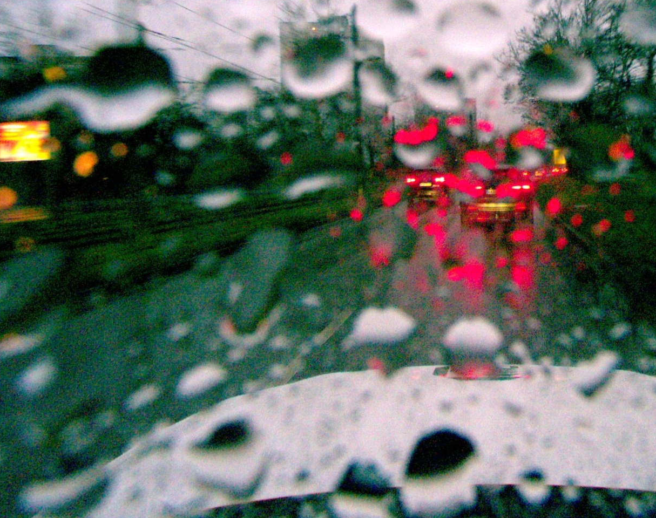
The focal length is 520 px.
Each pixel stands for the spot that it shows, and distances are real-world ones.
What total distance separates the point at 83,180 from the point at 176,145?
286 inches

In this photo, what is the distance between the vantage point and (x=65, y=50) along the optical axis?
21221mm

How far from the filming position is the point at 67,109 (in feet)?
155

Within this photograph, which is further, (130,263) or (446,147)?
(446,147)

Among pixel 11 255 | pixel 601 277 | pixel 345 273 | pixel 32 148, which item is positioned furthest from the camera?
pixel 32 148

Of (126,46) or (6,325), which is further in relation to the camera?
(126,46)

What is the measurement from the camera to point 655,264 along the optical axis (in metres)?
6.38

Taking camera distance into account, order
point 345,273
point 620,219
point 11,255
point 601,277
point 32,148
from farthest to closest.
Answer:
point 32,148 → point 11,255 → point 620,219 → point 345,273 → point 601,277

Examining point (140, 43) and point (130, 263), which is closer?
point (130, 263)

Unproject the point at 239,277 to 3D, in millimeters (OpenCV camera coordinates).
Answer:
(-1166, 215, 8405)

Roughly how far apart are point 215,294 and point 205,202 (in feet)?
79.4

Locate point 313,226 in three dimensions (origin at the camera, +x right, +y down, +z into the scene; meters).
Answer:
(-0.28, -0.88, 14.76)

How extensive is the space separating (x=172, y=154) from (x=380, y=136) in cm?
2099

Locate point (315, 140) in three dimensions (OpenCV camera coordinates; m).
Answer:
(-0.36, -4.03, 18.44)

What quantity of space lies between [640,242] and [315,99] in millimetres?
12863

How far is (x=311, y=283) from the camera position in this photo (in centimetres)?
748

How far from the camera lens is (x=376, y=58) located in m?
21.4

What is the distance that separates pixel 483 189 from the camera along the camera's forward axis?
1179cm

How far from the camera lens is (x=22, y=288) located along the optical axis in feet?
24.3

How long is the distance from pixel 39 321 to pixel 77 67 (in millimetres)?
18650

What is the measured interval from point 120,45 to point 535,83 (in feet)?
80.6

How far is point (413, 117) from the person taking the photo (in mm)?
37026

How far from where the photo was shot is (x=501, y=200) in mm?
11700
